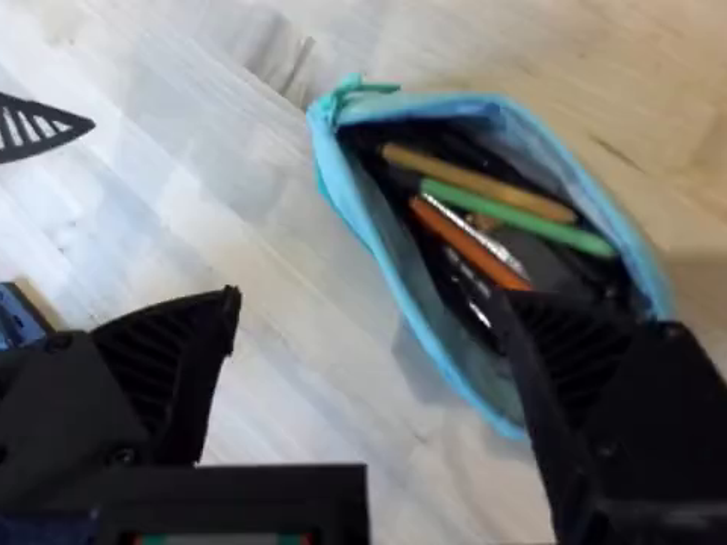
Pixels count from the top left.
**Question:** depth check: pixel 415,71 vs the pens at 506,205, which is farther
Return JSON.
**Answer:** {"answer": "pixel 415,71"}

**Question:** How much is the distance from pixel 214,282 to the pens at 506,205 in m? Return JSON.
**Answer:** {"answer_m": 0.236}

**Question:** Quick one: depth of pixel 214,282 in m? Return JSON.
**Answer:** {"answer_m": 0.433}

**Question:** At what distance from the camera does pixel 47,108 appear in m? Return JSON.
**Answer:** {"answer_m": 0.251}

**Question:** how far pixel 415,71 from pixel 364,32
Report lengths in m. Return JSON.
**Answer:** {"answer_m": 0.050}

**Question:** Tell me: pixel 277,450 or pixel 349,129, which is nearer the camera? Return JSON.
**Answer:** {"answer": "pixel 349,129"}

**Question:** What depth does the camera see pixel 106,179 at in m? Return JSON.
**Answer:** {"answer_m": 0.477}

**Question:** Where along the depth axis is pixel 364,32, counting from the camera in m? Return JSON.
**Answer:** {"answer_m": 0.384}

